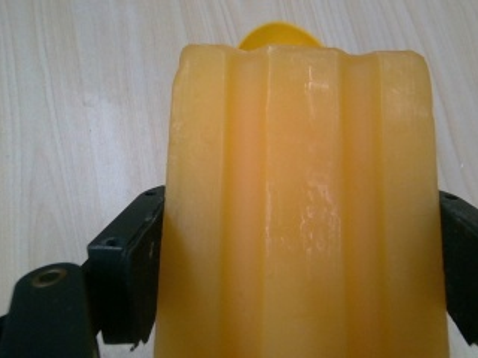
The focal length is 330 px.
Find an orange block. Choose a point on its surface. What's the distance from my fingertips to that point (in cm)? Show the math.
Where the fingertips would meet: pixel (288, 197), depth ~ 11.2 cm
Orange block: pixel (300, 196), depth ~ 7.8 cm
Forward = object depth - fingertip depth = 7.8 - 11.2 = -3.4 cm
Right of the fingertips ~ 0.0 cm
Down from the fingertips ~ -0.2 cm
Straight-line distance = sqrt(forward**2 + right**2 + down**2) = sqrt((-3.4)**2 + 0.0**2 + (-0.2)**2) = 3.4 cm
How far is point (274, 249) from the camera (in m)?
0.075
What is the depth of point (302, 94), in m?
0.082
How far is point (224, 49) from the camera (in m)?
0.086
